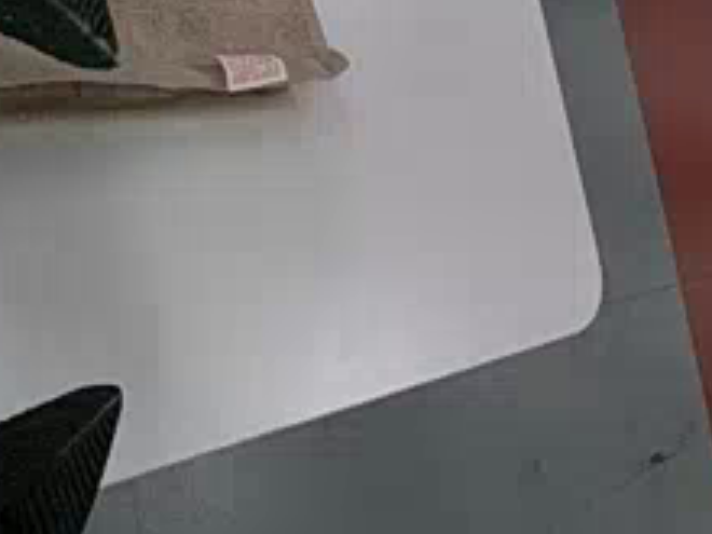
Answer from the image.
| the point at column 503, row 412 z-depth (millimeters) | 1500 |
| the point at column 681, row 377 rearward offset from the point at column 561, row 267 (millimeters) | 1499 |
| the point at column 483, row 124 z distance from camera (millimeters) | 393 |
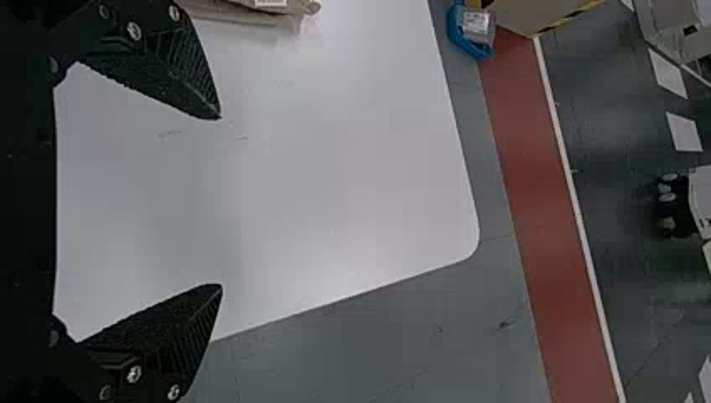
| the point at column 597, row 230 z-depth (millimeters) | 2687 |
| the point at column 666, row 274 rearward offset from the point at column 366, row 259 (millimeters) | 3152 |
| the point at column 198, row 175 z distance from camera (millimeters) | 249 |
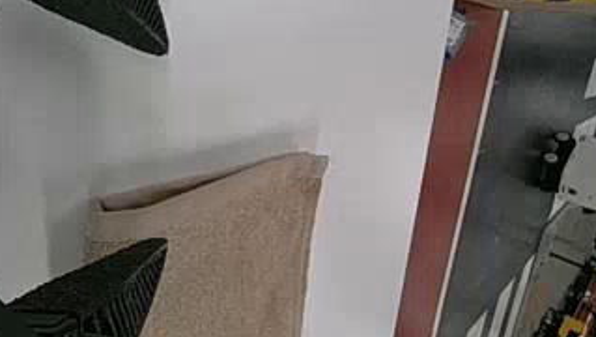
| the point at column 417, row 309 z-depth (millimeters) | 2903 |
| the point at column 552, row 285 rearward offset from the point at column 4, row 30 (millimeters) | 6864 |
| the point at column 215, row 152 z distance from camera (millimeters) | 257 |
